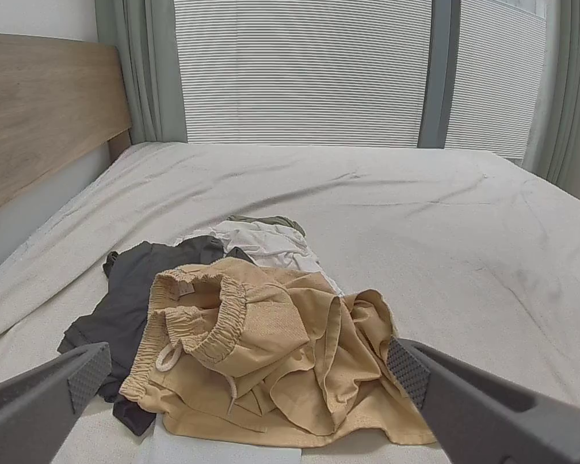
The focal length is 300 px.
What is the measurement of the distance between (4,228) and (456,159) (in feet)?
5.654

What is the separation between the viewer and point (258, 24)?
3.981ft

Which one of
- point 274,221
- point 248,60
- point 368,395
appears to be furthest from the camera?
point 248,60

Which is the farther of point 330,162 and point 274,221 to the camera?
point 330,162

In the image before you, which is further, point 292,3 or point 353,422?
point 292,3

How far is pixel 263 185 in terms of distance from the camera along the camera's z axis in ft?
2.947

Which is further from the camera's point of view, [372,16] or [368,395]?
[372,16]

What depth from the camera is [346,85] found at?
142.5 centimetres

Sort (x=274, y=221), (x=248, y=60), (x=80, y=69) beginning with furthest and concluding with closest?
(x=248, y=60)
(x=80, y=69)
(x=274, y=221)

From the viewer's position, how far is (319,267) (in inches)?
21.21

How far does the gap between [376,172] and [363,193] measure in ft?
0.736

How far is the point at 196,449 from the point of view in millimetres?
255

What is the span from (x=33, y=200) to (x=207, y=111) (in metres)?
0.958

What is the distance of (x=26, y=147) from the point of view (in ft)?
1.768

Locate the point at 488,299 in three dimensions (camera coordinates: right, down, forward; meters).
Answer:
(0.377, 0.133, 0.520)

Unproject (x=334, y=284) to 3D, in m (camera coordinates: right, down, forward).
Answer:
(0.080, 0.092, 0.532)

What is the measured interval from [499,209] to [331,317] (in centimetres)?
78.7

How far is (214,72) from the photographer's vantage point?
128.6cm

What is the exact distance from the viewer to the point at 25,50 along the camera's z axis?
482mm

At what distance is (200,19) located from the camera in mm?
1154

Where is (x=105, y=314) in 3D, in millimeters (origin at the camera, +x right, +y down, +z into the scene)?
(-254, 122, 364)

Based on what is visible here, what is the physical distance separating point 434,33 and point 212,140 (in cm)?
133.1

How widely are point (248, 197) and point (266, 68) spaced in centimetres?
86.3
